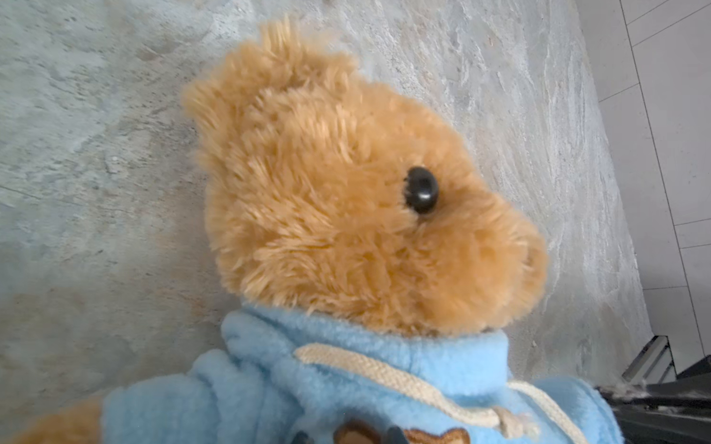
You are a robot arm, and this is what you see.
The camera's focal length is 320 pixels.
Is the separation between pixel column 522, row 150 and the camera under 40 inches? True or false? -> true
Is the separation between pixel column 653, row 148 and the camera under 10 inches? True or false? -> false
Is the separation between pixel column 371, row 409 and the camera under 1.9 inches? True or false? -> false
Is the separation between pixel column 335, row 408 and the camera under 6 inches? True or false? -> true
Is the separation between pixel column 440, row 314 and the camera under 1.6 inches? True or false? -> false
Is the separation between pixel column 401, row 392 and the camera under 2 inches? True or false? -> false
